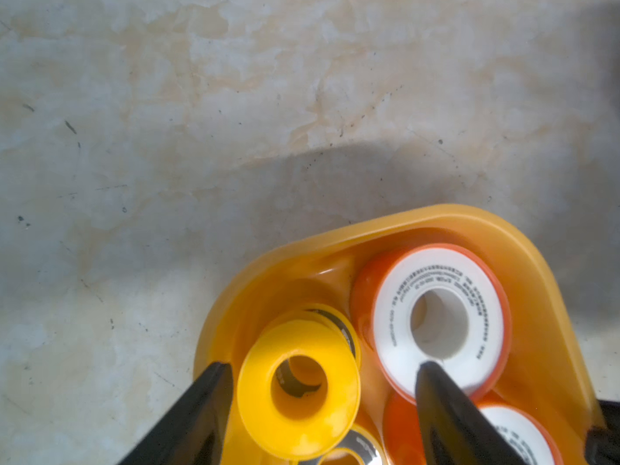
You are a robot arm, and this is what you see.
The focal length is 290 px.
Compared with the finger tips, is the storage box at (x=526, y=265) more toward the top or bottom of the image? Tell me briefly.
The storage box at (x=526, y=265) is closer to the top edge than the finger tips.
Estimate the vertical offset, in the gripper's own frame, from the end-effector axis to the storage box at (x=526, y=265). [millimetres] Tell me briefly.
5 mm up in the tool frame.
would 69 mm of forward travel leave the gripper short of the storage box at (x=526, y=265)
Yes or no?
No
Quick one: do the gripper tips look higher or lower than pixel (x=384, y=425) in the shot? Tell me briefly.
In the shot, the gripper tips appear higher than pixel (x=384, y=425).
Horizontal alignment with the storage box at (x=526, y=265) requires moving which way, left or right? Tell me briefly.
Confirmed: right.
